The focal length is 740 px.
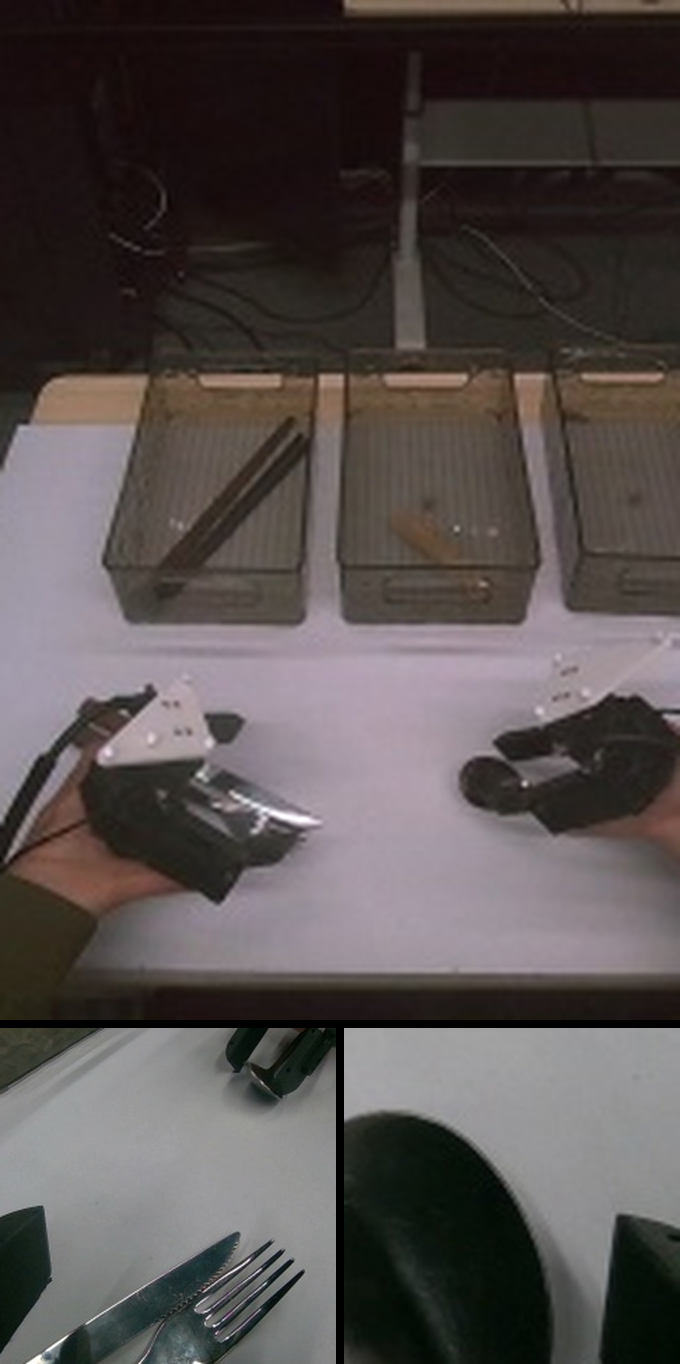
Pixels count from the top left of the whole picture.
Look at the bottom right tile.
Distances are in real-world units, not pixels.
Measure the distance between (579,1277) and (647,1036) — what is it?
0.051m

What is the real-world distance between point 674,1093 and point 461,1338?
65 mm

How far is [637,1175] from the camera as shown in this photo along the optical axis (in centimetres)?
12.7

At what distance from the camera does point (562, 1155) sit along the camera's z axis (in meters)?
0.129

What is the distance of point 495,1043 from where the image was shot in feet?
0.457

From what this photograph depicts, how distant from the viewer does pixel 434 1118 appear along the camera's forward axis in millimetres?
131

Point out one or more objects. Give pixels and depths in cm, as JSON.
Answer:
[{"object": "spoon", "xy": [430, 1253], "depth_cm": 9.7}]

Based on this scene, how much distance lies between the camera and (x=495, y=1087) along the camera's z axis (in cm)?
13.5

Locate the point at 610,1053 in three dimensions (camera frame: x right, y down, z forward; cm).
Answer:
(1.7, -2.6, 13.9)

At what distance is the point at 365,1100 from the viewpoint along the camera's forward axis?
13.3 cm

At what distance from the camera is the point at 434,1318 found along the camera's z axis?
0.093 metres

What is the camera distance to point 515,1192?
12.5 cm

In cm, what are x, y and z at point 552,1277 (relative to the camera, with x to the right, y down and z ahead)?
(0.5, 1.2, 10.8)
